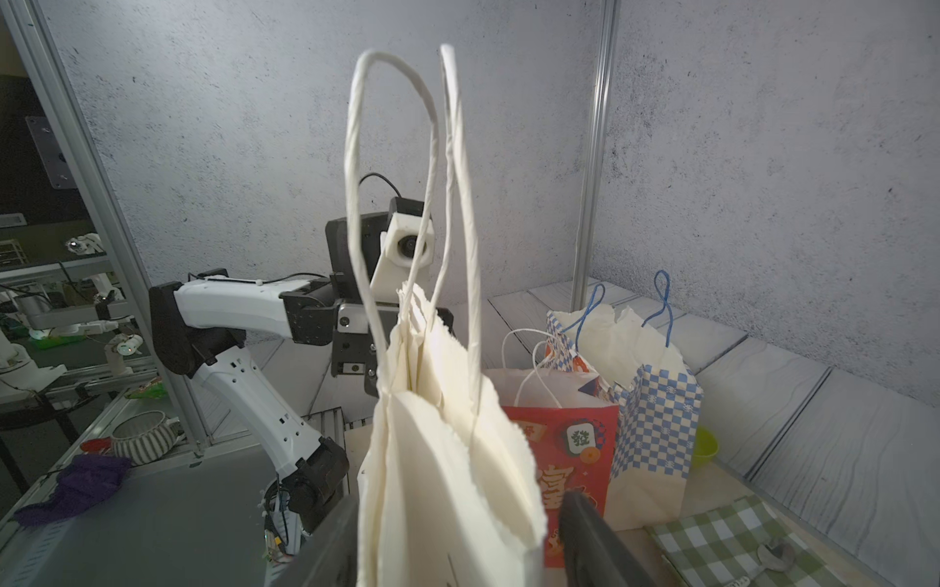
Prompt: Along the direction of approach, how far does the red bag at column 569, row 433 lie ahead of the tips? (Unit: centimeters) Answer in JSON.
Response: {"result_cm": 25.0}

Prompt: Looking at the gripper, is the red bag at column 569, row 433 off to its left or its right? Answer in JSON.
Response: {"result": "right"}

